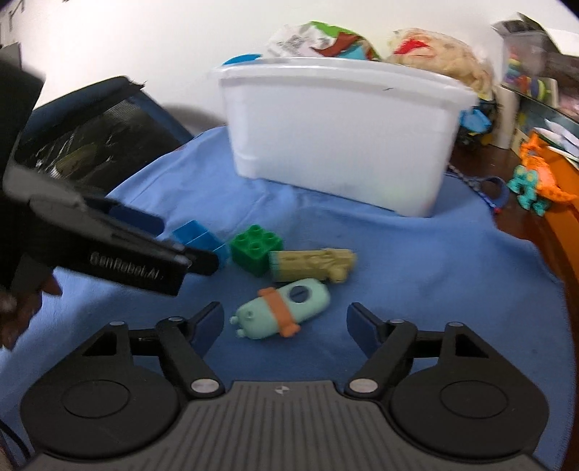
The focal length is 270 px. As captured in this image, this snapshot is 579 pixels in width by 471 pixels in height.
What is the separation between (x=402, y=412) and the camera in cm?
4.5

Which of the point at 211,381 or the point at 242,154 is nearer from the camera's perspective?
the point at 211,381

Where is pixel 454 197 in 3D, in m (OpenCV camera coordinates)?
(0.210, -0.057, 0.287)

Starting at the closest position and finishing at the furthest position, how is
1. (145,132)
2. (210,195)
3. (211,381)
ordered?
1. (211,381)
2. (210,195)
3. (145,132)

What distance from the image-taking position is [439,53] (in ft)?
1.173

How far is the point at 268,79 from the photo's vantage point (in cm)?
21.7

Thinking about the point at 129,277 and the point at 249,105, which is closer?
the point at 129,277

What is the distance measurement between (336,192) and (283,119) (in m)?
0.092

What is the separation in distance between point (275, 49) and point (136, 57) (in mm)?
766

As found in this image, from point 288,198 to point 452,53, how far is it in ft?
1.503

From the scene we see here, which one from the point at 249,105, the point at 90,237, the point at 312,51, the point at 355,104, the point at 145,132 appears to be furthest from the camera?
the point at 145,132

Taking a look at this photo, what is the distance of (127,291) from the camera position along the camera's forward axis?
18.8 centimetres

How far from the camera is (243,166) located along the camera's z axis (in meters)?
0.310

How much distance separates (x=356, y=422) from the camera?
0.045m

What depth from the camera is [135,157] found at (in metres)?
0.636

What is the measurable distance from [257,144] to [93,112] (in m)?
0.436

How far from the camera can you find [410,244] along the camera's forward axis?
0.712 feet

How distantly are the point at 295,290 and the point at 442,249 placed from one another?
137mm

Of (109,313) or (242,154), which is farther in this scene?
(242,154)

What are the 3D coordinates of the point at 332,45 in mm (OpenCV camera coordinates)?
(92, -399, 433)

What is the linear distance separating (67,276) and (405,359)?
0.280m

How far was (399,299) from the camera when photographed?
177 mm

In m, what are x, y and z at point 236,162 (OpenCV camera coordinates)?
(-0.060, -0.097, 0.312)
